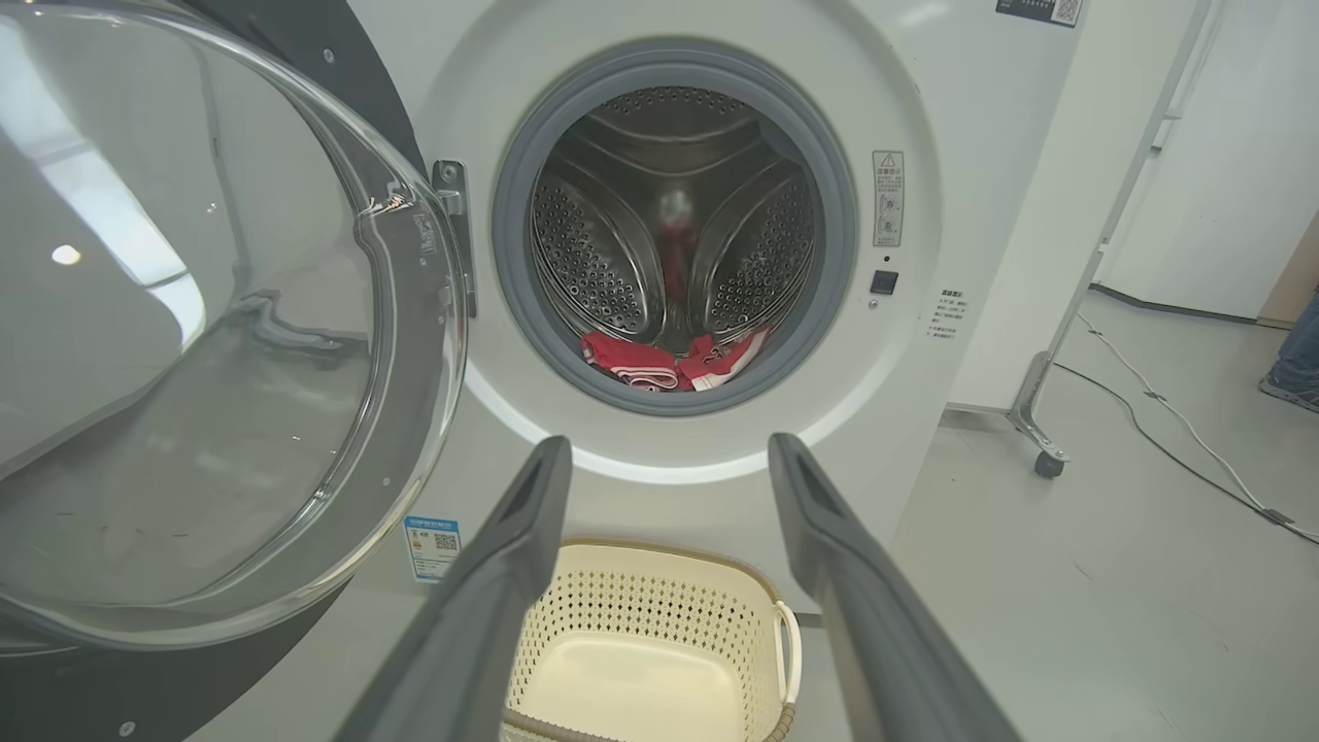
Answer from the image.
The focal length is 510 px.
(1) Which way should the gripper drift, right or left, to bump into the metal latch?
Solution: left
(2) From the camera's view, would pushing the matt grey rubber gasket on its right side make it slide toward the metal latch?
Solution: yes
